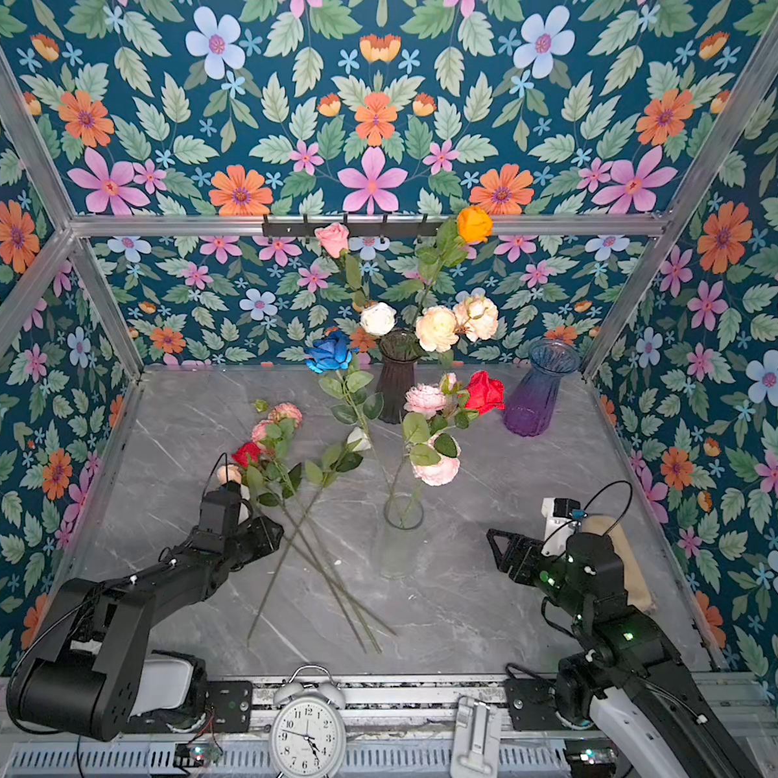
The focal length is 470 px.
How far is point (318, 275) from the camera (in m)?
1.052
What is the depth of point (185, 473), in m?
1.030
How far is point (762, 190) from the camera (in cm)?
76.2
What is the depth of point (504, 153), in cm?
84.2
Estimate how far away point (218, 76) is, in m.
0.753
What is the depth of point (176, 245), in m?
0.995
